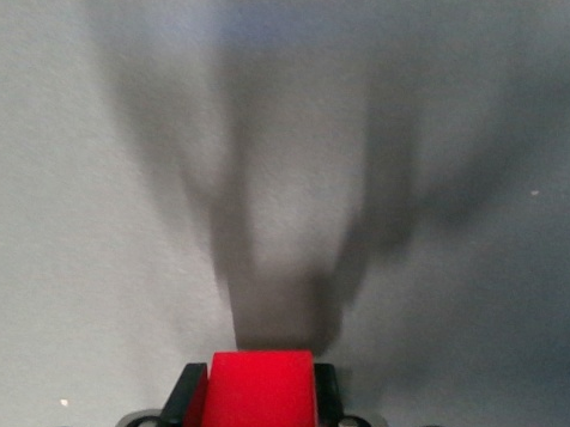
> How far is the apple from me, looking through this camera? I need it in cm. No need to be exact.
Not in this picture.
